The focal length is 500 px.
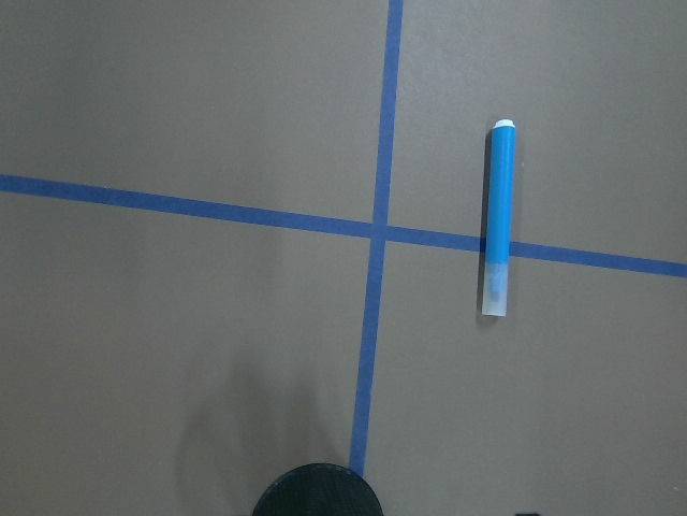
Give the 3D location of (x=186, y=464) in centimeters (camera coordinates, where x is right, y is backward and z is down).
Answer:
(-9.4, -29.7, 12.2)

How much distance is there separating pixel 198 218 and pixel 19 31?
15.9cm

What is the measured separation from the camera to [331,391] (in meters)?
0.314

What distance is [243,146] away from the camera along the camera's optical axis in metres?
0.320

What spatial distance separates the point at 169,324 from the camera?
30.3 centimetres

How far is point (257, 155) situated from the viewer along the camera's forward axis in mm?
321

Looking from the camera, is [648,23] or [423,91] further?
[648,23]

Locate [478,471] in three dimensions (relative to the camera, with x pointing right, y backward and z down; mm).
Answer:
(88, -324, 137)

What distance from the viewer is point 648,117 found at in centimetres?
36.9

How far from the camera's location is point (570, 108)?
360 mm

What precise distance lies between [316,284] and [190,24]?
7.36 inches

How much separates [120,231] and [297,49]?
0.538 ft

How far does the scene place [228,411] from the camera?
0.996ft

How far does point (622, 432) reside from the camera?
34.2cm

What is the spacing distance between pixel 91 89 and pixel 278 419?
235mm

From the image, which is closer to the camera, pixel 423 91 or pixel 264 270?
pixel 264 270

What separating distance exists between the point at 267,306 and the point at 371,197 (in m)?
0.099

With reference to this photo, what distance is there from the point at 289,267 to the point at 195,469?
0.133m

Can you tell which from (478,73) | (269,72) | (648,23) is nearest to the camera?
(269,72)

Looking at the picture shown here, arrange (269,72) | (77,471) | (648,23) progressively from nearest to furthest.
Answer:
1. (77,471)
2. (269,72)
3. (648,23)

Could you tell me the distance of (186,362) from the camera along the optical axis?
302 mm

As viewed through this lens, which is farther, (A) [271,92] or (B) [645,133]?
(B) [645,133]

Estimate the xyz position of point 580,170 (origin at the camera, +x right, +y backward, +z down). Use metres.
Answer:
(0.169, -0.356, -0.064)
